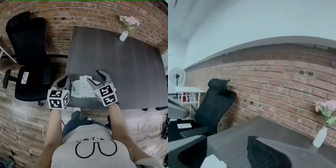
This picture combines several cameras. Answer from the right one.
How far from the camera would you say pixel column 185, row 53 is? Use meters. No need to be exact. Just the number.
2.64
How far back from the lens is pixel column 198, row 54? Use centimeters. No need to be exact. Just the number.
147
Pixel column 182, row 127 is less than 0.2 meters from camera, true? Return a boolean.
False
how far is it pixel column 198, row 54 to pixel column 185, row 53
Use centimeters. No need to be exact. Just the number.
243
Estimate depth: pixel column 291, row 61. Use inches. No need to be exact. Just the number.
25
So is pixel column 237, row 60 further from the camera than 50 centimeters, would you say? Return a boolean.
True
